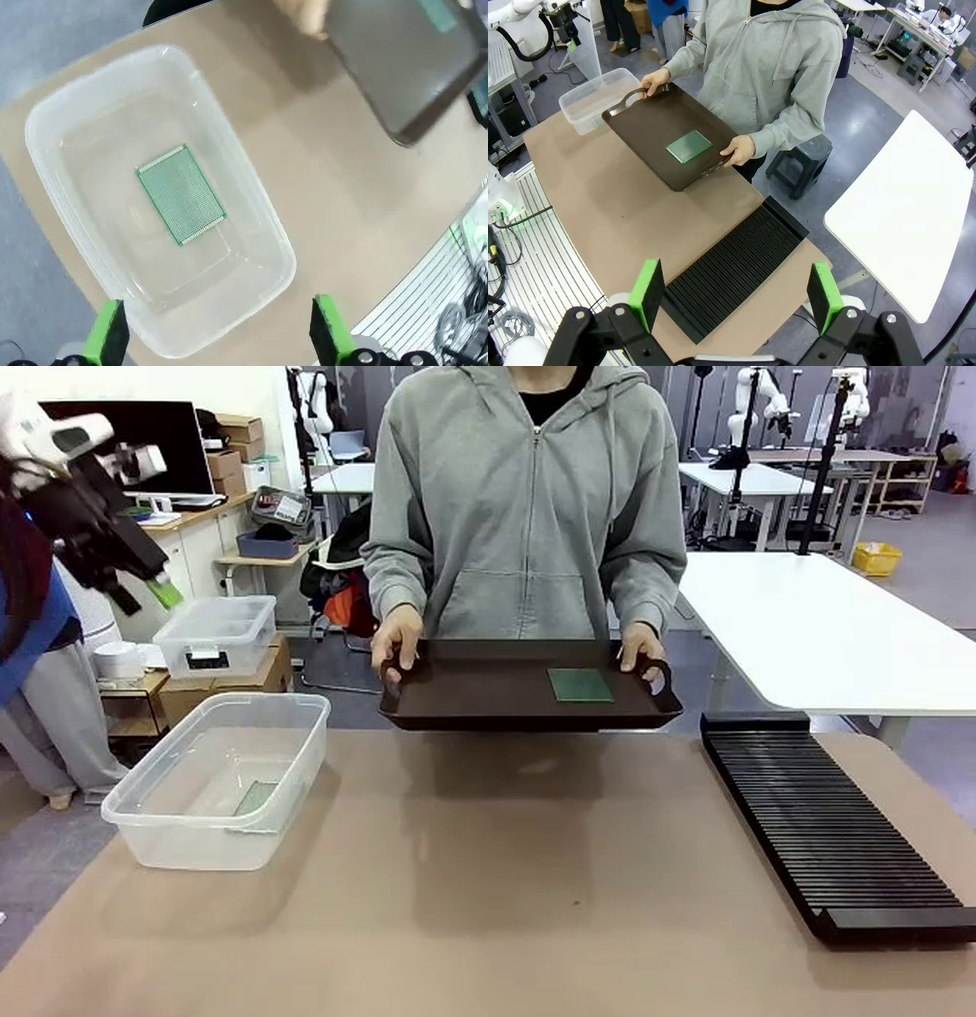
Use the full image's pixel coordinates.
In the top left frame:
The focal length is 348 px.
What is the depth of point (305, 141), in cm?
53.1
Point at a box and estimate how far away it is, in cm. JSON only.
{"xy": [281, 252], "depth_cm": 41.7}
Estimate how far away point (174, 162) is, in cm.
46.9
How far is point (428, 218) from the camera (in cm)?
61.9
